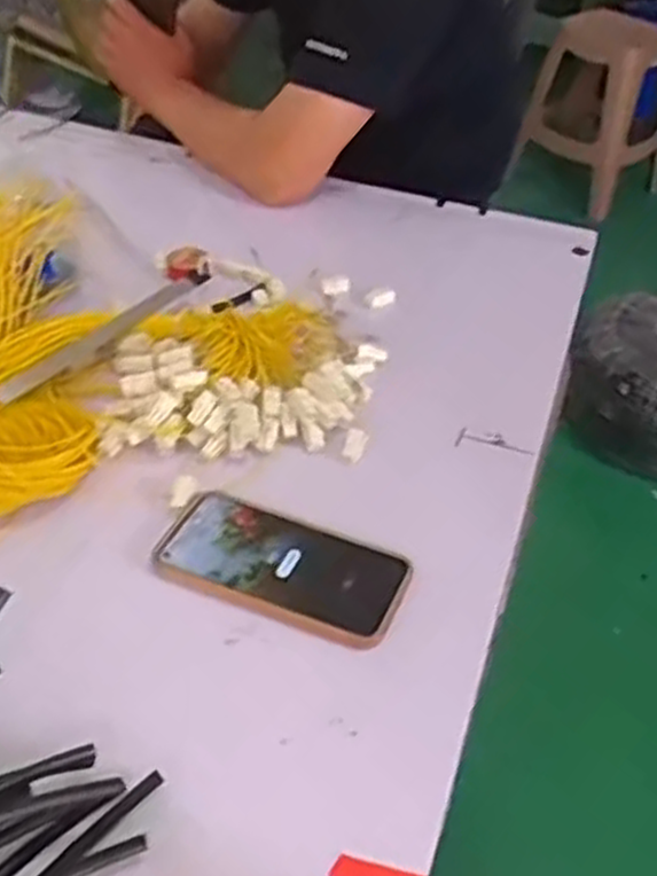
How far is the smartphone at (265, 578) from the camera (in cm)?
60.8
